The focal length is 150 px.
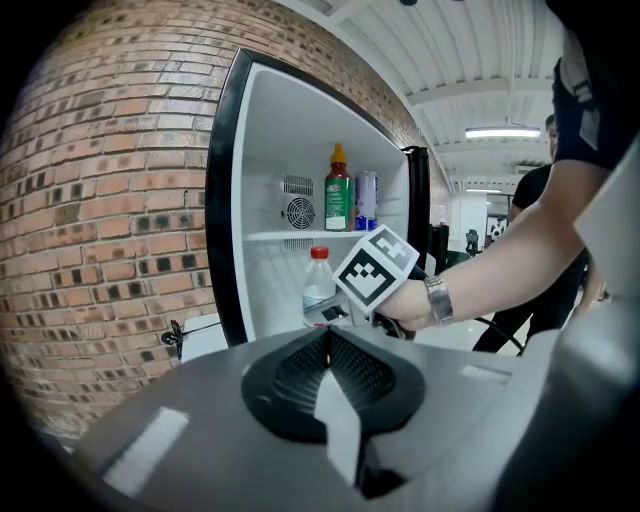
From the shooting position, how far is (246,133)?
204 mm

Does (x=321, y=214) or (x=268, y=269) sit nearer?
(x=268, y=269)

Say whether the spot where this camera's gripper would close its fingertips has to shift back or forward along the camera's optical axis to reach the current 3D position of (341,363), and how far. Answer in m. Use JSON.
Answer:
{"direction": "back", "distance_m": 0.022}

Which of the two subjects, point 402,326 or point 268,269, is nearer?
point 402,326

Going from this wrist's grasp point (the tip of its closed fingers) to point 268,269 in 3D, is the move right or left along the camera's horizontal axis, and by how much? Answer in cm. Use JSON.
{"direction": "left", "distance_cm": 14.4}

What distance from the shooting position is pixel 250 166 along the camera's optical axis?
0.947 feet

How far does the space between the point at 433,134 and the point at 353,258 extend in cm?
366.6

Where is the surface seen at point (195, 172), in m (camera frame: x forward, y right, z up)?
(0.331, -0.376, 0.240)

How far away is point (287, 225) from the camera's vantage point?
36.6cm

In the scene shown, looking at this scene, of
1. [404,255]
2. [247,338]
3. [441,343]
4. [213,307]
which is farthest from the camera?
[213,307]

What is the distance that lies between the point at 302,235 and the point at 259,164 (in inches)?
9.13

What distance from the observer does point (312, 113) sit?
18.0 centimetres

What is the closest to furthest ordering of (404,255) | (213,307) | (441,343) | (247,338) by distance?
(247,338), (404,255), (441,343), (213,307)

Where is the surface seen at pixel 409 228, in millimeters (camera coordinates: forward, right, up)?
(356, 220, 66)

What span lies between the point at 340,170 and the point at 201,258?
45.7 centimetres

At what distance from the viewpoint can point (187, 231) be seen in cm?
35.1

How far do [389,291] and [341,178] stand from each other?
213 millimetres

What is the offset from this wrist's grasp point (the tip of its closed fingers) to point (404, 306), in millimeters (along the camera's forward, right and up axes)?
(54, 89, -10)

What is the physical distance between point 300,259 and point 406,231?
0.291 m

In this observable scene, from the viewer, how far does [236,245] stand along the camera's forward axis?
0.401 feet

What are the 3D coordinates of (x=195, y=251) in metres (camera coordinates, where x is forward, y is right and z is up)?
(0.373, -0.385, 0.008)

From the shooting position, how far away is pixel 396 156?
1.013ft

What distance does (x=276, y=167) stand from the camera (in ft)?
1.072

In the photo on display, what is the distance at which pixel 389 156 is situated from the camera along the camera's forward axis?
31.1 centimetres

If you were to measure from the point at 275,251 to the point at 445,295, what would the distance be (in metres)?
0.345

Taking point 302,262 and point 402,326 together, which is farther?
point 302,262

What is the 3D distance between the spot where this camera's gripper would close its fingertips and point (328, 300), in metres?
0.119
